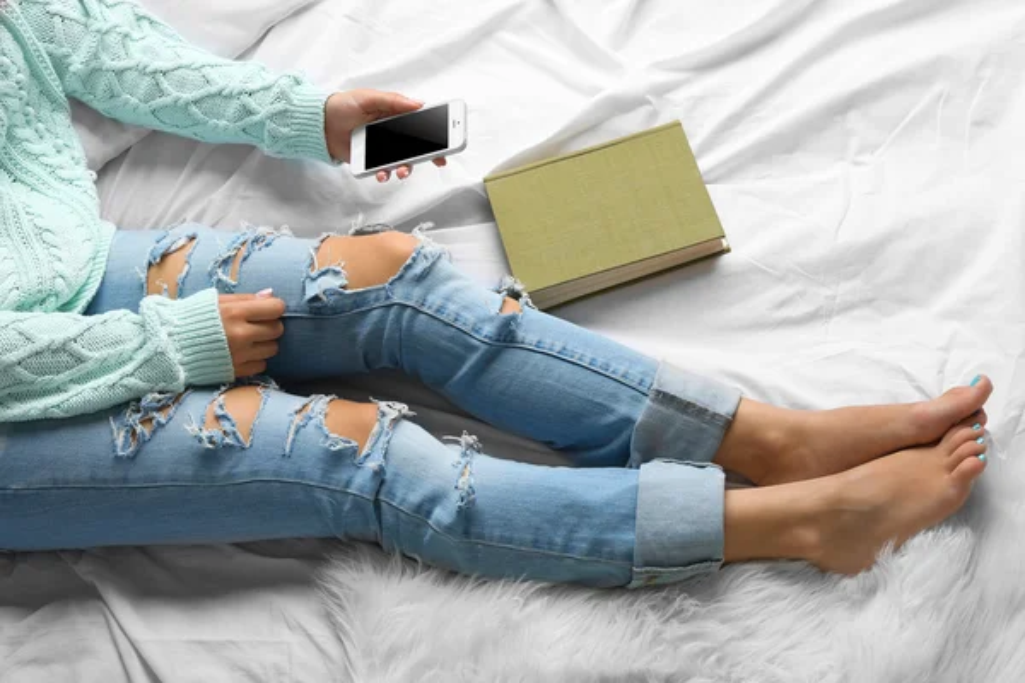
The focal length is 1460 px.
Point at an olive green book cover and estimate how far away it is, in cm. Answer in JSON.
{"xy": [605, 215], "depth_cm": 146.8}
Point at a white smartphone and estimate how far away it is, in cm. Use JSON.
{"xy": [409, 139], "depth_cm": 143.7}
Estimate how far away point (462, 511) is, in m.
1.31
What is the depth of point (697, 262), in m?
1.49
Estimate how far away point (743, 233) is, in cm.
149.3
